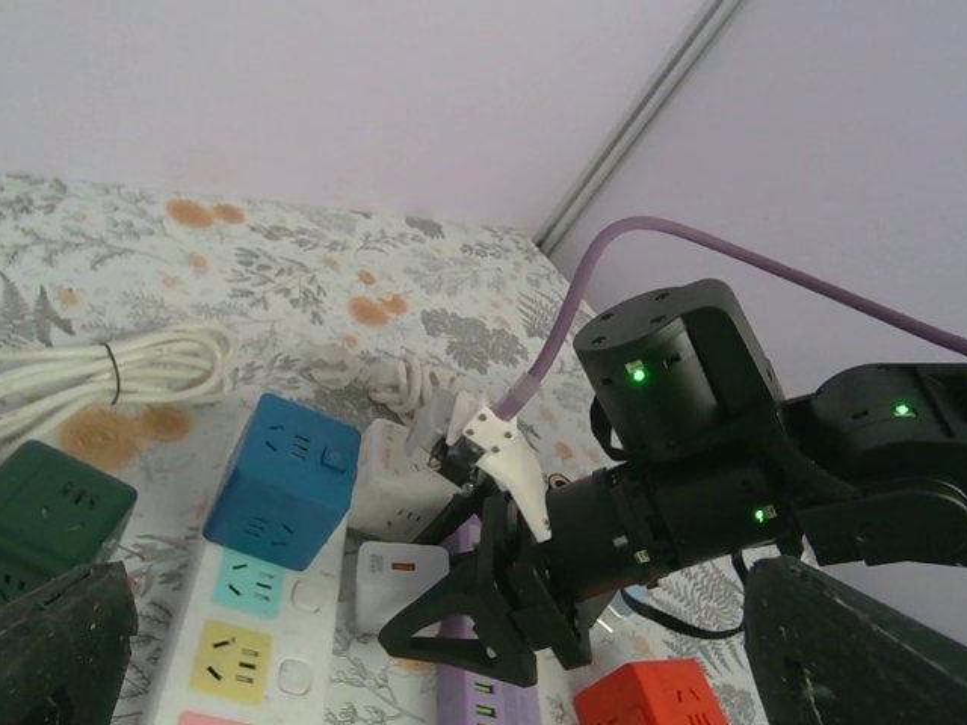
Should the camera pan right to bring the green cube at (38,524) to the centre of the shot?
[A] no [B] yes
A

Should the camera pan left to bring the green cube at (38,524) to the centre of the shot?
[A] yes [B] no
A

